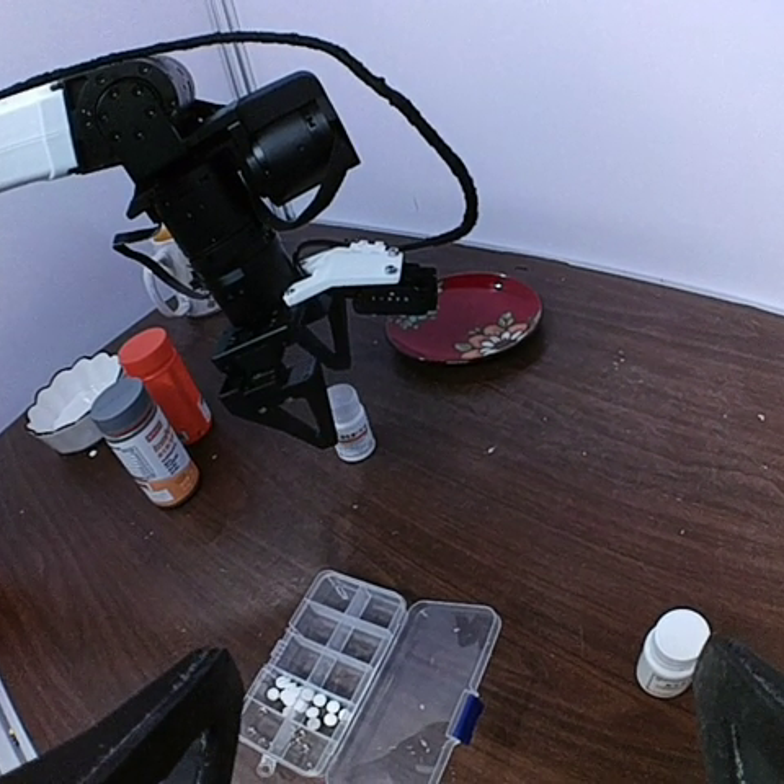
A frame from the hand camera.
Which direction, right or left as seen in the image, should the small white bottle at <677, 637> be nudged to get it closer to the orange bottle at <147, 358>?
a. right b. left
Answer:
b
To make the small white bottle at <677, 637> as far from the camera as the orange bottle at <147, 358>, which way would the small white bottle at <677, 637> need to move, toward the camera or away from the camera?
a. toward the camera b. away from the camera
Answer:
b
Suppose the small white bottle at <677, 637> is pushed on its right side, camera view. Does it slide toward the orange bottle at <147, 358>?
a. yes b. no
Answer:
a
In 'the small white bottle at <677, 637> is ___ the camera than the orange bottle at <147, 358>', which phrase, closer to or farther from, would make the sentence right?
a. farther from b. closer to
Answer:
b
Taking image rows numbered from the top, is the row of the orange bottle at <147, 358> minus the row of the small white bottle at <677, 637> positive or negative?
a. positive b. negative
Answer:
b
